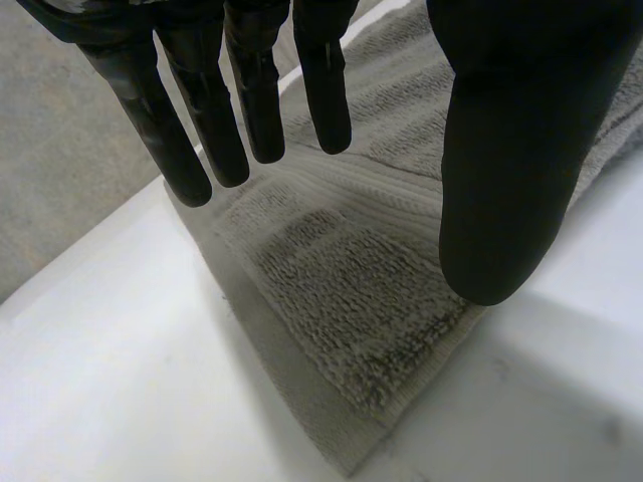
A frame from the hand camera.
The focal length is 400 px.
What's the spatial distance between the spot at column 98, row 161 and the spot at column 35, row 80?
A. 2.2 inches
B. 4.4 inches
B. 4.4 inches
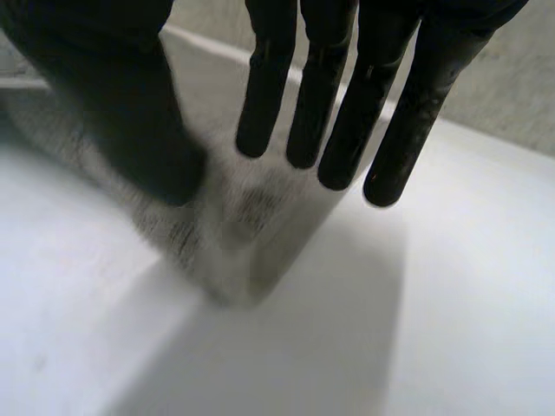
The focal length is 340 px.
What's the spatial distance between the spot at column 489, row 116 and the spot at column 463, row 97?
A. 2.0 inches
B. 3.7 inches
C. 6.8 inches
A. 2.0 inches
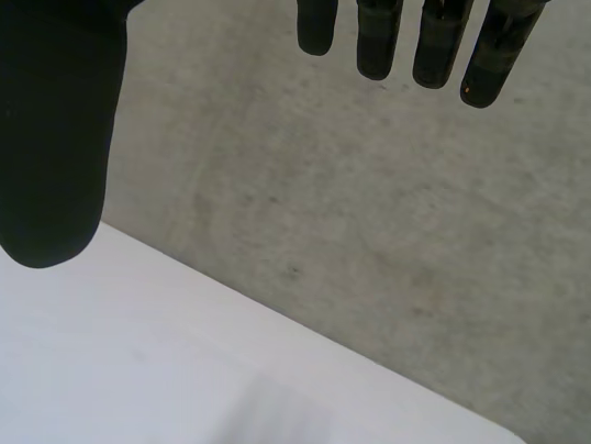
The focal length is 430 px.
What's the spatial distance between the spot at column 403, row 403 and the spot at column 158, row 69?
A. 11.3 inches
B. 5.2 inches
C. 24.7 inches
C. 24.7 inches
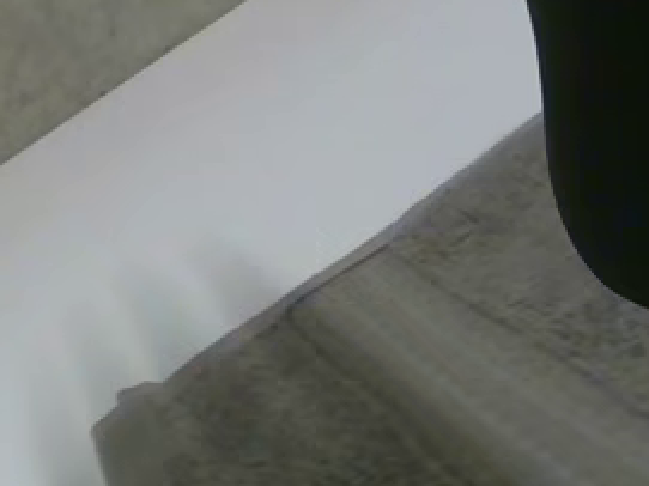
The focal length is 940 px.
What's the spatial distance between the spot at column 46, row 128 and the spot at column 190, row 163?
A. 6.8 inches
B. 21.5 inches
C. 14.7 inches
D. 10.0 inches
A. 6.8 inches
